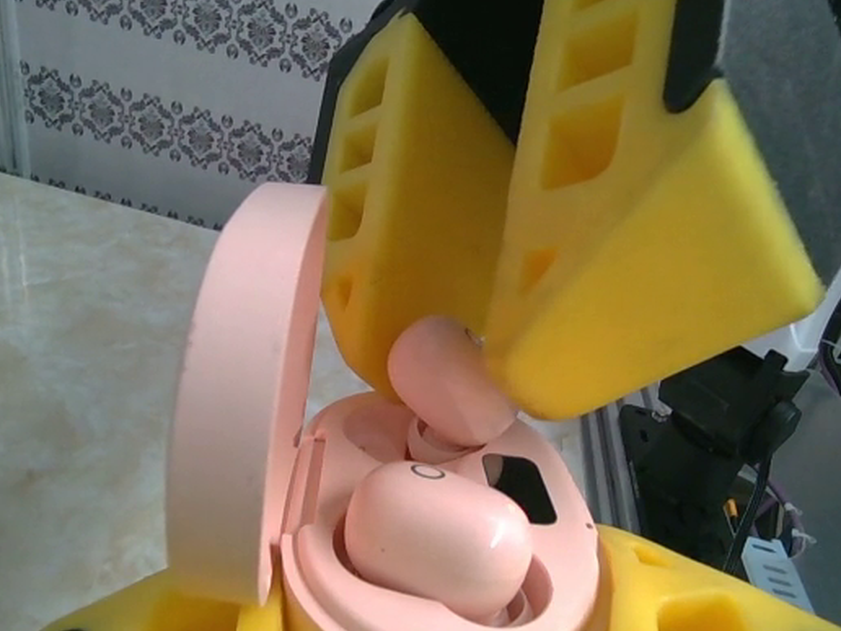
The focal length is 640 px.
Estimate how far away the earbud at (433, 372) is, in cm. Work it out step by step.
Real span ≈ 2.0 cm
Edges: (411, 327), (471, 448)
Span in the image = √((471 − 411)² + (448 − 327)²) = 135 px
Depth = focal length × real span / span in the image = 640 × 2.0 / 135 = 9.5 cm
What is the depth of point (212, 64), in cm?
70.0
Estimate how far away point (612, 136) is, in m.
0.074
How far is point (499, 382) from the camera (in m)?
0.078
